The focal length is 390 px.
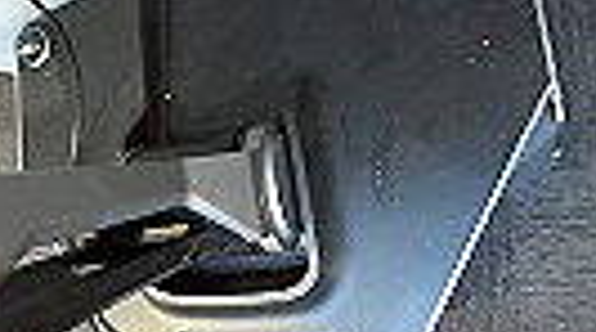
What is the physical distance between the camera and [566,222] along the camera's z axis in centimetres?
61.5

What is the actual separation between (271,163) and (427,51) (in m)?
0.188

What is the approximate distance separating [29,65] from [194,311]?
0.421 meters

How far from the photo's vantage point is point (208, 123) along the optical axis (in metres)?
0.473

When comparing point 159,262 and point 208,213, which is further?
point 208,213

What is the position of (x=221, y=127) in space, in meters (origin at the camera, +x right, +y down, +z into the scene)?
(-0.092, -0.046, 0.466)

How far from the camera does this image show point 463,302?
0.658 m

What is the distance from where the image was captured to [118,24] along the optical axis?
497mm

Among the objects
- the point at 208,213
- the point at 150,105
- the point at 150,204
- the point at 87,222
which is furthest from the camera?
the point at 150,105

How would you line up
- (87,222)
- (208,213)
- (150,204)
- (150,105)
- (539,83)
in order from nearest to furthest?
(87,222)
(150,204)
(208,213)
(539,83)
(150,105)

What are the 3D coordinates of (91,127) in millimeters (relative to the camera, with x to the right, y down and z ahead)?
(-274, -51, 500)

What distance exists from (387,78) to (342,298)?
8.78 inches

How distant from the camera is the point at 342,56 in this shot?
0.409 meters

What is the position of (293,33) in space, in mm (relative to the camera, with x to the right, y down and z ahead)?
(-5, -143, 426)

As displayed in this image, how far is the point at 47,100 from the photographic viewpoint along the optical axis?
0.526 meters

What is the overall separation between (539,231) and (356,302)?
0.391 meters

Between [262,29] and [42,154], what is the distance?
353 millimetres

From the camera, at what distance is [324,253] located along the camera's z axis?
40.2 centimetres

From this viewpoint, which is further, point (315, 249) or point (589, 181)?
point (589, 181)

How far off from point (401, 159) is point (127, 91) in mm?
343

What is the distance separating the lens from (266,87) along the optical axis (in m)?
0.457

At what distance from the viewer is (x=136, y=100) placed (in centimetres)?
48.1

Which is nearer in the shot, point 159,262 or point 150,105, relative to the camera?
point 159,262
